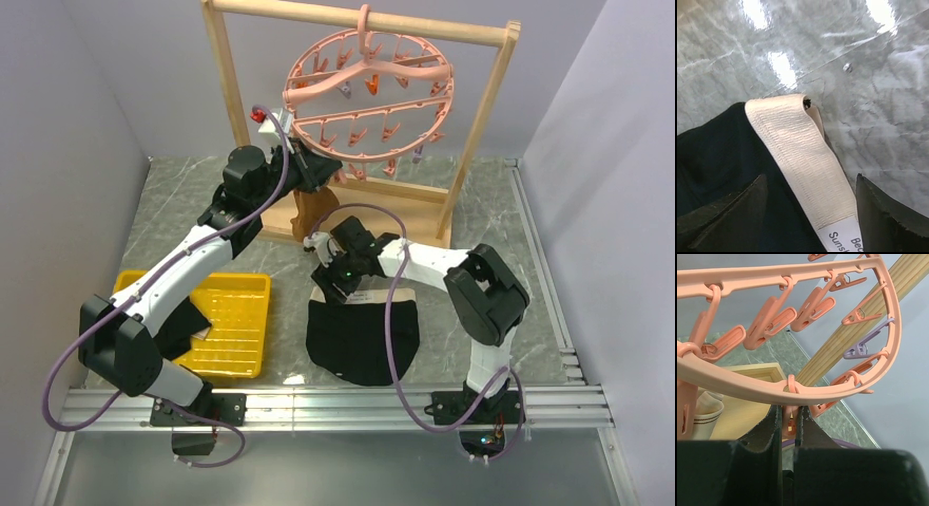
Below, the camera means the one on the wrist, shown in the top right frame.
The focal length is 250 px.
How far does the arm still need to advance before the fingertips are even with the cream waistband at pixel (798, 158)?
9 millimetres

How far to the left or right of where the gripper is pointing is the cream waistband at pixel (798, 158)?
7 millimetres to the left

